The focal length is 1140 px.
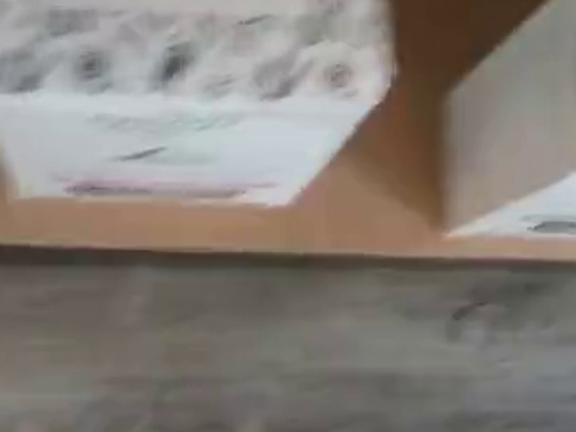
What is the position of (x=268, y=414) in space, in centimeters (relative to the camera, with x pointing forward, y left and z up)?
(56.4, 1.0, -9.8)

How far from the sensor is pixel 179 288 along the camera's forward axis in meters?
0.570

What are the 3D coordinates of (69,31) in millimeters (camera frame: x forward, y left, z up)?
(324, 62, 52)

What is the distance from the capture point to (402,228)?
51.9 centimetres

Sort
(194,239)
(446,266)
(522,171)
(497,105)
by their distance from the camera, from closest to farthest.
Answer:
(522,171) < (497,105) < (194,239) < (446,266)

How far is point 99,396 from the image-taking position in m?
0.553

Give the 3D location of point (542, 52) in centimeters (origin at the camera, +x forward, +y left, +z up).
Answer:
(40.1, -8.7, 5.6)

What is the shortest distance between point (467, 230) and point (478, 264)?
0.097 meters

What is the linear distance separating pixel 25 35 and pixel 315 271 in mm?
285

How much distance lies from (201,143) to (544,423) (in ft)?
0.966

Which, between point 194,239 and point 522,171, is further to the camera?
point 194,239

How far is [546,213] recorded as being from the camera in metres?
0.442

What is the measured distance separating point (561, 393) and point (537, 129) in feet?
0.743

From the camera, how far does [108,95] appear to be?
325 mm

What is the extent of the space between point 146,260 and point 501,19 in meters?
0.205

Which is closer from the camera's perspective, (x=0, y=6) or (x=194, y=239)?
(x=0, y=6)

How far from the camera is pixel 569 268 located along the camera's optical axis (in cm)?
60.1

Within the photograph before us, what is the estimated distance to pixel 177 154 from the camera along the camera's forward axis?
391 millimetres

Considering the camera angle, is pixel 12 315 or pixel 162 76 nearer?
pixel 162 76

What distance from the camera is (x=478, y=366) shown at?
58.5 centimetres

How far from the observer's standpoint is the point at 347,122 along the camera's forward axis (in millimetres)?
358

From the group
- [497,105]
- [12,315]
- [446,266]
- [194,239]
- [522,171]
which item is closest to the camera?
[522,171]

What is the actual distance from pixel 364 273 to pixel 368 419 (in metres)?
0.074
